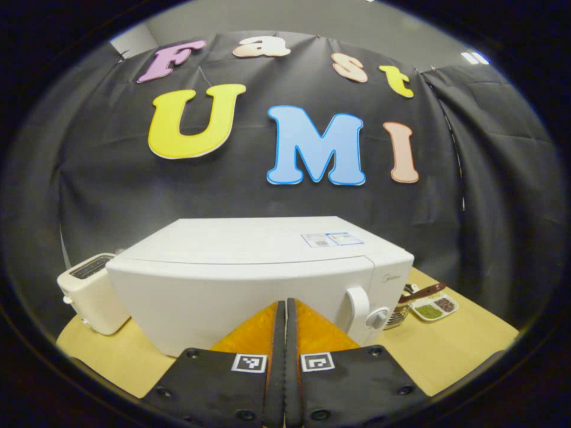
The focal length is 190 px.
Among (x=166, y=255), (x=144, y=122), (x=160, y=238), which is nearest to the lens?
(x=166, y=255)

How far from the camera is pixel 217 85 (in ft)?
1.676

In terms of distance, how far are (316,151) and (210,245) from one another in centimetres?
50.7

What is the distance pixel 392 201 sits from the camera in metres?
0.686

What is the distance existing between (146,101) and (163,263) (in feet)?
2.394

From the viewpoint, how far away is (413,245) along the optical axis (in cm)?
71.1

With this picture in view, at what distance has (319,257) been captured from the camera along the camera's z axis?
0.765 ft

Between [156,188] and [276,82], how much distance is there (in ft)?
1.975

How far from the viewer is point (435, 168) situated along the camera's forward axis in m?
0.731

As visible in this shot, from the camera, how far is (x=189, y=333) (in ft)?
0.607

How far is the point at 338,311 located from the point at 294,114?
2.167 ft

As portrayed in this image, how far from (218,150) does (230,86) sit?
0.302 metres

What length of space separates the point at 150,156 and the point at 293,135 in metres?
0.489

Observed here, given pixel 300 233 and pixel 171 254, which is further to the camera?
pixel 300 233

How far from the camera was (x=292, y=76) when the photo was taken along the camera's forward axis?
0.562 meters

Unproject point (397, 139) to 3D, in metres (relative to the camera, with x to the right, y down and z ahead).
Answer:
(0.504, -0.380, 0.686)

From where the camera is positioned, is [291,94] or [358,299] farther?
[291,94]

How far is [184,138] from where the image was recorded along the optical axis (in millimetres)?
504

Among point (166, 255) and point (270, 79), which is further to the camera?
point (270, 79)

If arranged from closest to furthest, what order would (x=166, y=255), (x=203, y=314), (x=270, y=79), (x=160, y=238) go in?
(x=203, y=314) → (x=166, y=255) → (x=160, y=238) → (x=270, y=79)

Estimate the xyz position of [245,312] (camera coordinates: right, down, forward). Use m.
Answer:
(-0.046, 0.129, 0.189)

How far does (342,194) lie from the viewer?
0.647 m

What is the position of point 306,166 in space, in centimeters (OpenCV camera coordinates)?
(6.8, -18.1, 61.2)
